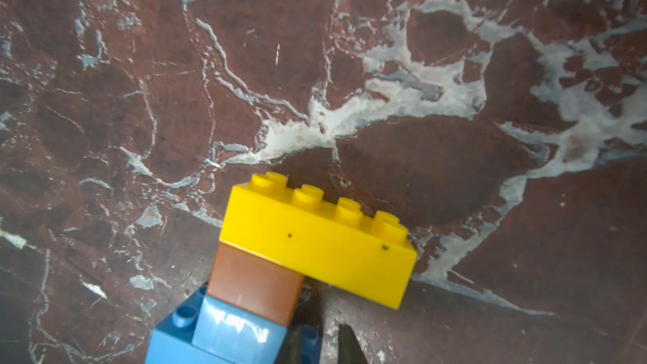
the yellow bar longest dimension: 0.065m
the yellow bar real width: 0.025m
